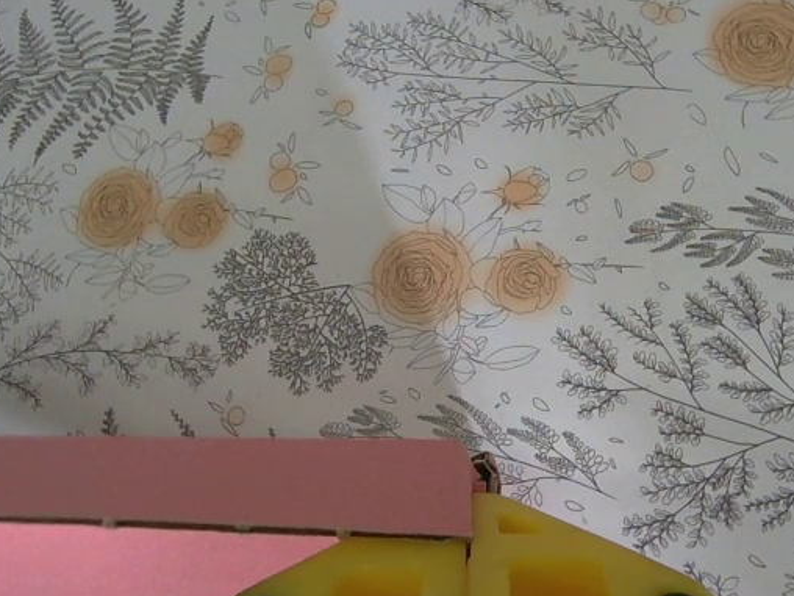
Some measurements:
(1) Please tell me the depth of the paper box @ (x=122, y=534) as seen from the camera. Roughly is fine.
Solution: about 89 millimetres
(2) In order to align with the paper box @ (x=122, y=534), should the arm translate left or right?
Solution: left
